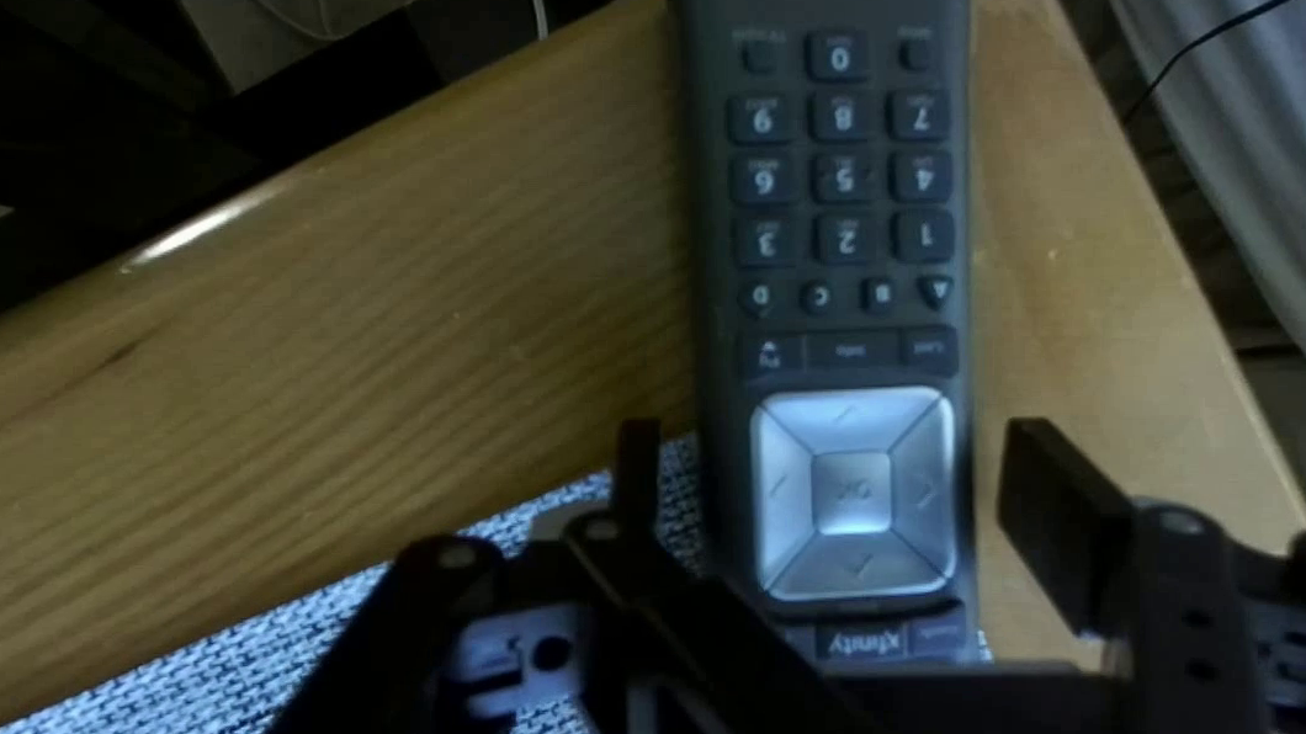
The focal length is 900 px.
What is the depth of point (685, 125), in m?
0.149
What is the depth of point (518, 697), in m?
0.116
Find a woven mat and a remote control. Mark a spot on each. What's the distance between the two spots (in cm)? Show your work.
Woven mat: at (187, 709), depth ≈ 16.2 cm
Remote control: at (845, 315), depth ≈ 14.7 cm
Difference across the image ≈ 13.5 cm
Depth difference = 16.2 − 14.7 = 1.5 cm
Total distance = √(difference across the image² + depth difference²) = √(13.5² + 1.5²) = 13.6 cm
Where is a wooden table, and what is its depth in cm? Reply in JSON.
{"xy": [371, 360], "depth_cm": 16.5}
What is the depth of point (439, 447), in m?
0.166
